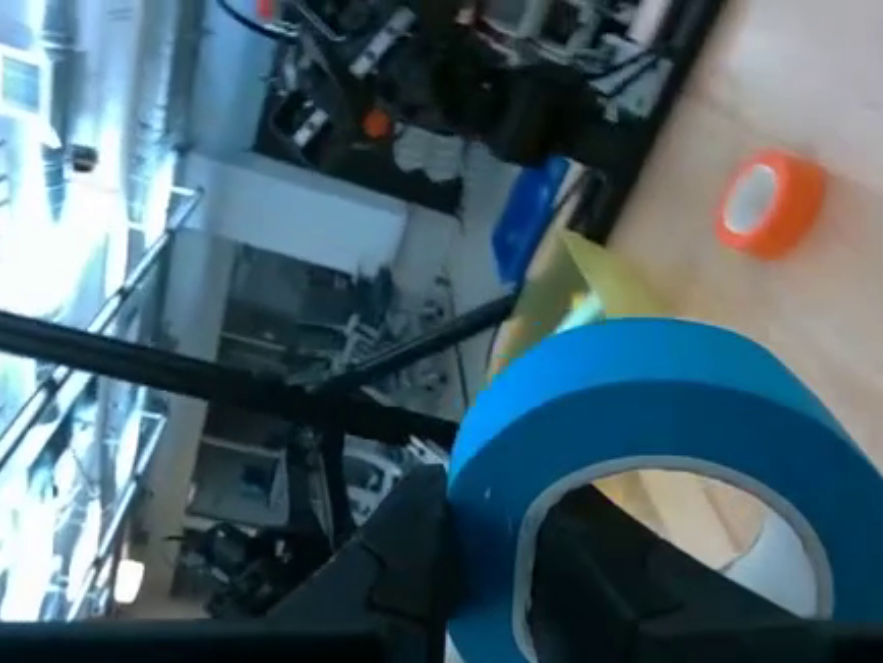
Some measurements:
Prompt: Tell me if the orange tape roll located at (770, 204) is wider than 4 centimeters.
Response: Yes.

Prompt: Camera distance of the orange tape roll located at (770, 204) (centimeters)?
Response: It's about 38.8 centimeters away.

